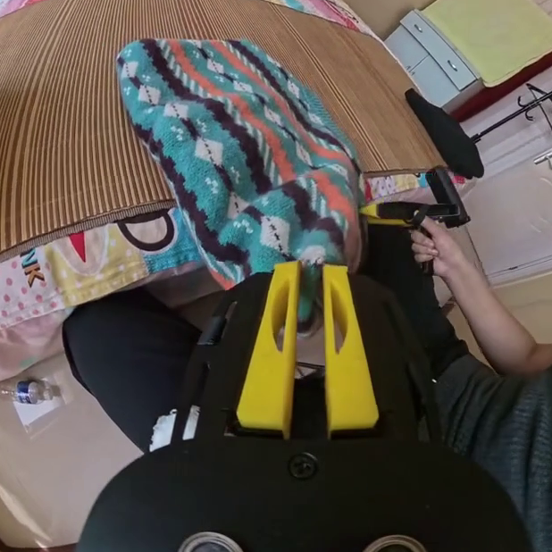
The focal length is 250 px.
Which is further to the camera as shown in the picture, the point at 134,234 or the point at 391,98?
the point at 391,98

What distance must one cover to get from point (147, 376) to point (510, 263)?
10.651ft

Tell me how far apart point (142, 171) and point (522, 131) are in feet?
10.04

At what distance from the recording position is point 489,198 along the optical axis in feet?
6.59

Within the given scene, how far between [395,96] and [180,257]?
1062mm

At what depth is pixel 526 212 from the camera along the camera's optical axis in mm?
1676

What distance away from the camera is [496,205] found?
1960 mm

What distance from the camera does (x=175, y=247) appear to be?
0.35 m

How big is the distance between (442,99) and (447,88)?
114 mm

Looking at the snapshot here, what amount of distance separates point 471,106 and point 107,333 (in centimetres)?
306.6

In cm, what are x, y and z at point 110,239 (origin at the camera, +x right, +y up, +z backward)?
(-23.8, 4.9, -31.8)

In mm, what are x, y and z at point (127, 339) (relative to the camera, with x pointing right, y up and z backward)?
(-217, -91, -328)

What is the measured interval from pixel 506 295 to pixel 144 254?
2043 mm

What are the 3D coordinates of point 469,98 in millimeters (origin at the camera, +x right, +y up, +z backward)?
(1737, 1678, -1514)

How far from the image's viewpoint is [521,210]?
1.72 metres

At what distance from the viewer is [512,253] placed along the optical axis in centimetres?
194.7

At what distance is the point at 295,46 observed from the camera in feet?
2.06

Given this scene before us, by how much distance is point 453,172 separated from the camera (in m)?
0.83

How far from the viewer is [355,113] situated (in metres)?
0.63

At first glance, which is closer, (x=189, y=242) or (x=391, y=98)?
(x=189, y=242)
